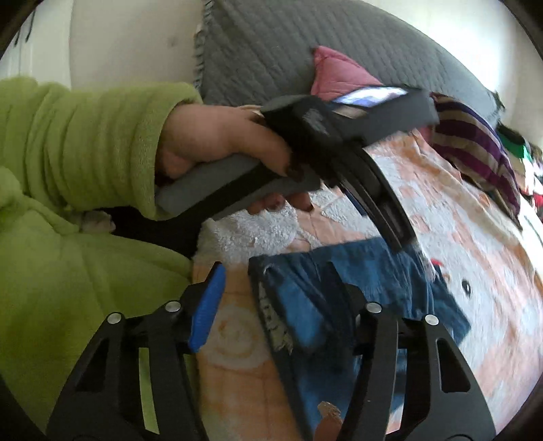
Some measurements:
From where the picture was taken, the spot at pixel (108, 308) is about 134 mm away.
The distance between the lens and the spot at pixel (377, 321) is 65 mm.
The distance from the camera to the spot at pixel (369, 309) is 73 mm.
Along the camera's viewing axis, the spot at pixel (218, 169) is 129 mm out.
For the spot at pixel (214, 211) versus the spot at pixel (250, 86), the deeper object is the spot at pixel (250, 86).
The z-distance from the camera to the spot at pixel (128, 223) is 238 mm.
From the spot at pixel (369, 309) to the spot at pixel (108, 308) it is 205 mm.
